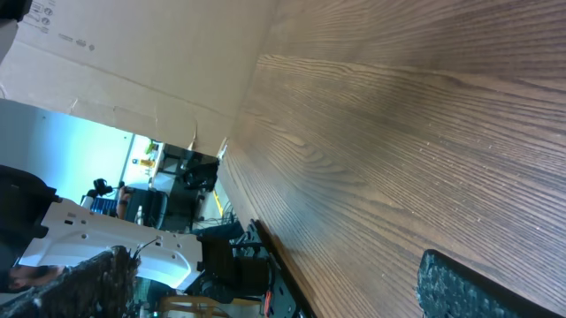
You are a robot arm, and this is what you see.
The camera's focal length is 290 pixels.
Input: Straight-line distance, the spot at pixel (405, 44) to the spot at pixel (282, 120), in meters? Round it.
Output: approx 0.32 meters
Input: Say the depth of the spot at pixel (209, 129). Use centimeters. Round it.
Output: That's 94 centimeters.
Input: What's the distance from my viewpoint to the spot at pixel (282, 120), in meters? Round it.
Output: Maybe 0.66 meters.
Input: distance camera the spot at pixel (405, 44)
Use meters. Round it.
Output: Close to 0.40 meters.
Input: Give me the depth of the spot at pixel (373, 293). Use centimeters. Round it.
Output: Around 34 centimeters.
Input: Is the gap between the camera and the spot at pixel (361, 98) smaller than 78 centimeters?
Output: Yes
